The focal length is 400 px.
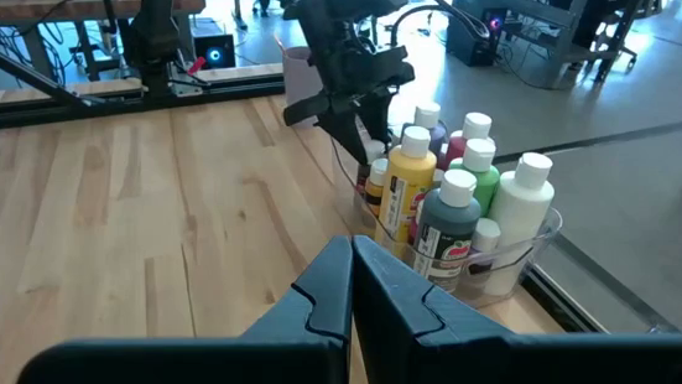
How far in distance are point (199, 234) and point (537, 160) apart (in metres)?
0.388

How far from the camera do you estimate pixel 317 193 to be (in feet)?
1.924

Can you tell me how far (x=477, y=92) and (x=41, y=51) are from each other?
8.811 ft

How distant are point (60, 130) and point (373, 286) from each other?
0.796m

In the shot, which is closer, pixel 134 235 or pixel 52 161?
pixel 134 235

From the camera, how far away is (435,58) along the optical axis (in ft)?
11.692

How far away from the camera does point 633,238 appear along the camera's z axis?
1.827m

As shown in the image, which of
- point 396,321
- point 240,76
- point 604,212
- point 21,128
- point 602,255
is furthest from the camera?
point 604,212

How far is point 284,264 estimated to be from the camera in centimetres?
47.3

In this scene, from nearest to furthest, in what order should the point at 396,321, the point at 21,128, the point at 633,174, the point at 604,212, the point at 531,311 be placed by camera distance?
1. the point at 396,321
2. the point at 531,311
3. the point at 21,128
4. the point at 604,212
5. the point at 633,174

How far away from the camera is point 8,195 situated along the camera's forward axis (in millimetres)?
536

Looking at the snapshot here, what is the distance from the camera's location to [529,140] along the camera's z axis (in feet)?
8.171

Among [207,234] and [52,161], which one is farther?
[52,161]

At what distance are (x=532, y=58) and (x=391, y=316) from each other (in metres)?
3.802

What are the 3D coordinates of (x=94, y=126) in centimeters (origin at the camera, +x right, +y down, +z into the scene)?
(-45.0, -11.9, 70.4)

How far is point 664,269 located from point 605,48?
2259mm

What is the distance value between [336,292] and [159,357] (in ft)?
0.139

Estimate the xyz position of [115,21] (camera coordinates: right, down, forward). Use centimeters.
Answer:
(-85.8, -64.9, 146.6)

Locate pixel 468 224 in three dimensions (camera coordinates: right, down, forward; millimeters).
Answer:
(108, 28, 349)

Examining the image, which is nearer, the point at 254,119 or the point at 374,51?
the point at 374,51

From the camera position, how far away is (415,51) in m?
3.791

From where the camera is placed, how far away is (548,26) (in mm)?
3190

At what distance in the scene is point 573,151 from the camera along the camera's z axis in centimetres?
240.3
